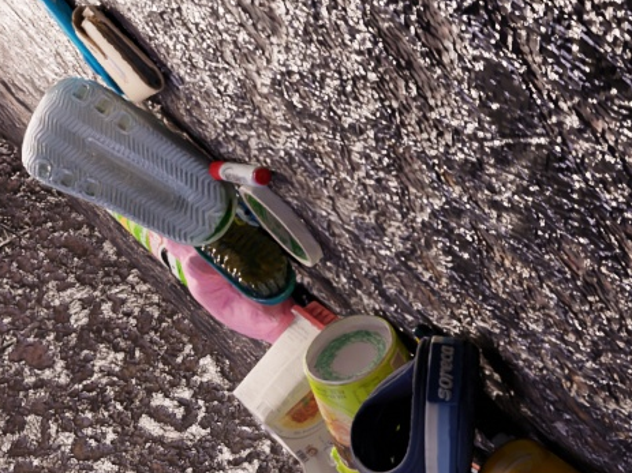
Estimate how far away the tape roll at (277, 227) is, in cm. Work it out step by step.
Opposite edges: (246, 184), (319, 262)
Physical size across the line of sight ≈ 8.7 cm
Size in pixels = √((319 - 246)² + (262 - 184)²) = 107 px
Focal length ≈ 1250 px
Depth = focal length × physical size / size in pixels = 1250 × 8.7 / 107 = 101.6 cm
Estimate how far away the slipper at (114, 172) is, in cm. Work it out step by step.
Opposite edges: (32, 113), (230, 213)
Physical size across the line of sight ≈ 20.0 cm
Size in pixels = √((230 - 32)² + (213 - 113)²) = 222 px
Depth = focal length × physical size / size in pixels = 1250 × 20.0 / 222 = 112.6 cm
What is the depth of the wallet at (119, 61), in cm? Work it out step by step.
Opposite edges: (81, 5), (151, 98)
Physical size across the line of sight ≈ 9.3 cm
Size in pixels = √((151 - 81)² + (98 - 5)²) = 116 px
Depth = focal length × physical size / size in pixels = 1250 × 9.3 / 116 = 100.2 cm
